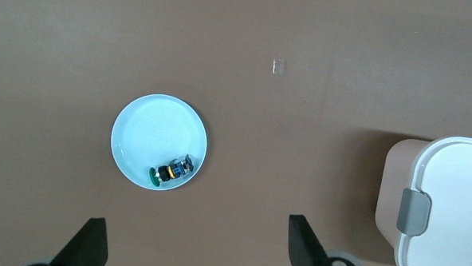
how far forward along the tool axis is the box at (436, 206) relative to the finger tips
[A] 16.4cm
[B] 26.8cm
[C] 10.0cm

B

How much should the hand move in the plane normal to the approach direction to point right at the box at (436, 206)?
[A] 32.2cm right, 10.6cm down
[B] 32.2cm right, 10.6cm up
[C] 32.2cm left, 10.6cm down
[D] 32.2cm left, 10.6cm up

A

